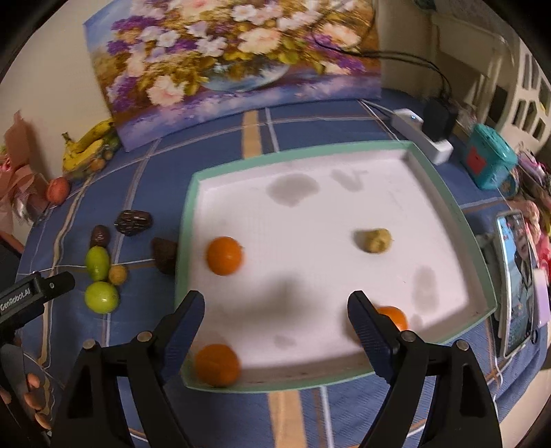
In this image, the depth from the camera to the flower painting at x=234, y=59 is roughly 27.7 cm.
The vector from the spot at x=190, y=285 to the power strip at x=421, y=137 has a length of 36.6 cm.
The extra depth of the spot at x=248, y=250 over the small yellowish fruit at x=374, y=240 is 3.4 cm.
